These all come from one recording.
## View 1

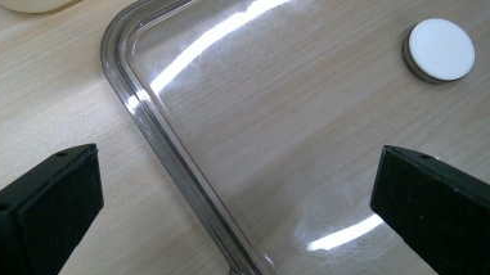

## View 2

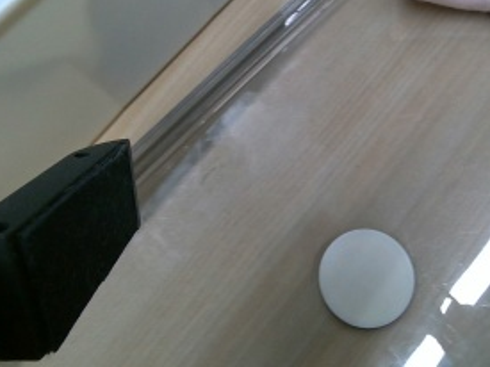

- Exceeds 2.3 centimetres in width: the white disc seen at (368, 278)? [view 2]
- yes
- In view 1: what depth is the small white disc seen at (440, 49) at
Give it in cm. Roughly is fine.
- about 14 centimetres
